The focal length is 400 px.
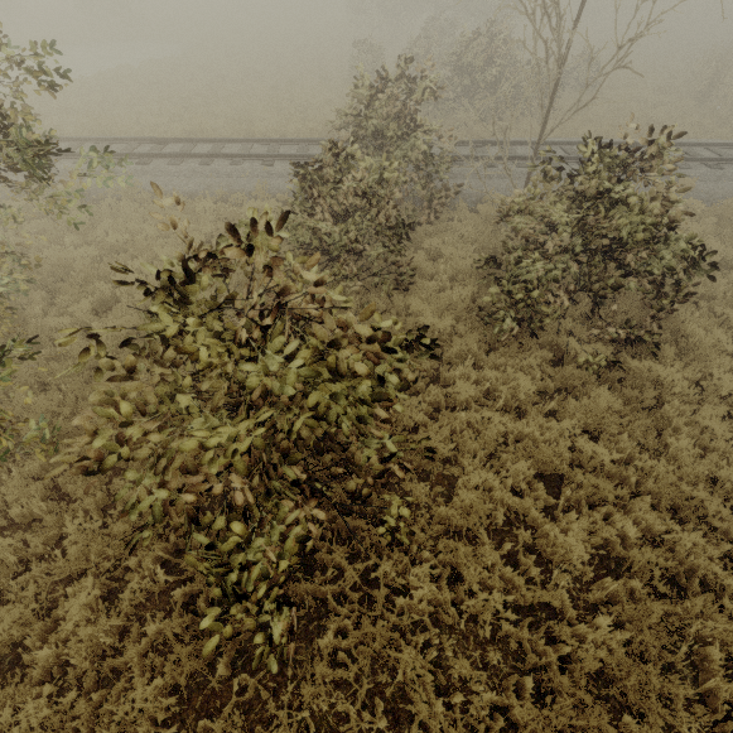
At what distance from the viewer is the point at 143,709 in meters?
3.72

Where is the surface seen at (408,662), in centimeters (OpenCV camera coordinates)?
(42, 304, 418)

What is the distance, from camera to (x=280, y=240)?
3138 mm

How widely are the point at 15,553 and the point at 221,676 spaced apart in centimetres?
298

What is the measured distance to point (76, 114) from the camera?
58.6 feet

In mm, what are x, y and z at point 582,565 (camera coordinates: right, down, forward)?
(2621, 2430, 5039)

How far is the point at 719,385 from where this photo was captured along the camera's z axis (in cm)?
697

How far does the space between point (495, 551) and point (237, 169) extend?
1263cm

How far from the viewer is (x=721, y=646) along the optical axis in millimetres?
4466

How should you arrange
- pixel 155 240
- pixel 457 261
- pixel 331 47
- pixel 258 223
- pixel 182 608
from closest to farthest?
pixel 258 223 → pixel 182 608 → pixel 457 261 → pixel 155 240 → pixel 331 47

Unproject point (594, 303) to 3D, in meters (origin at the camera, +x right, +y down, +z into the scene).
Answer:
(3.81, -1.06, 6.90)

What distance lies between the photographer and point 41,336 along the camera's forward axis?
281 inches

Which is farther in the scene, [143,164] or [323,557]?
[143,164]

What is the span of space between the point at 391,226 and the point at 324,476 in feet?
14.8

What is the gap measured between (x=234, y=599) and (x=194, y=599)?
5.69ft

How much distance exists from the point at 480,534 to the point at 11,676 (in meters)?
5.41

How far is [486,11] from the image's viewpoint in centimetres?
2847

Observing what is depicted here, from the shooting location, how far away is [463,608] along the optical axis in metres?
4.59

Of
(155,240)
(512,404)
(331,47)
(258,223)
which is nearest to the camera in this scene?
(258,223)

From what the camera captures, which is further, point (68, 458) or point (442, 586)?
point (442, 586)

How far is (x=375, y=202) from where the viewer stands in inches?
262
